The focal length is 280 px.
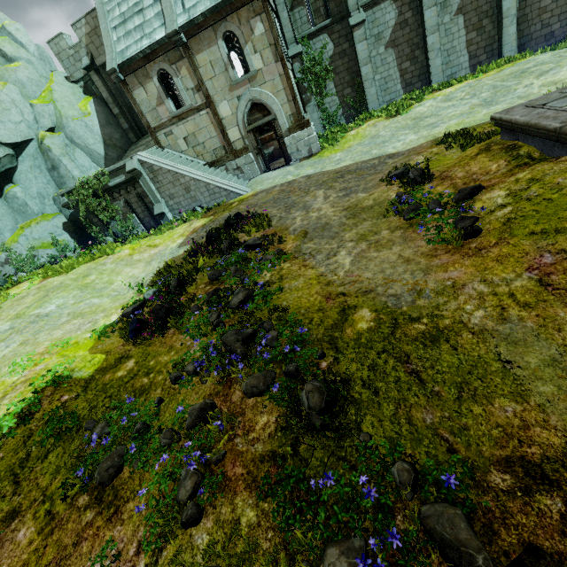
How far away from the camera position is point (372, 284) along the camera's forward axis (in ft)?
17.4

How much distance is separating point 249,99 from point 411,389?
16.2m

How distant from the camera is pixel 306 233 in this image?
324 inches

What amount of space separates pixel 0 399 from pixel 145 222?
1292 cm

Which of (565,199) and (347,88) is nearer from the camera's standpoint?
(565,199)

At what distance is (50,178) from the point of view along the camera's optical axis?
58.9ft

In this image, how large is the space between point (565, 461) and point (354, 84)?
821 inches

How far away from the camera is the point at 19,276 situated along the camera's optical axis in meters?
13.0

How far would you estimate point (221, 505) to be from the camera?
3.22 m

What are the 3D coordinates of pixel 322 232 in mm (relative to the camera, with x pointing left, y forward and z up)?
(-1097, 7891, 1418)

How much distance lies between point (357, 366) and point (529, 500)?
2.03 meters

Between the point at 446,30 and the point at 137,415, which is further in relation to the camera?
the point at 446,30

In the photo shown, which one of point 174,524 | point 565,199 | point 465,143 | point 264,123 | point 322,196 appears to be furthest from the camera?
point 264,123

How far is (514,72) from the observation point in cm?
1284

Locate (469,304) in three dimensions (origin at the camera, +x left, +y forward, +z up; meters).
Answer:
(-2.71, 4.12, -0.30)

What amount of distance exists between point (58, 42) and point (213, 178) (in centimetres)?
1482

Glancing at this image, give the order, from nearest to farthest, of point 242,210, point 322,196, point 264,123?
point 322,196, point 242,210, point 264,123

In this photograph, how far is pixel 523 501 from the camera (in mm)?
2355

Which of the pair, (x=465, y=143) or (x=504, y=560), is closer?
(x=504, y=560)

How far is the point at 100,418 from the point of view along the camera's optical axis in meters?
5.00

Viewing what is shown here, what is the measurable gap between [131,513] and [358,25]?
72.9ft

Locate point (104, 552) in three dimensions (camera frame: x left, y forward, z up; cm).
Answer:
(201, 320, -303)

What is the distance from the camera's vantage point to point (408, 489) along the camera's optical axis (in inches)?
103
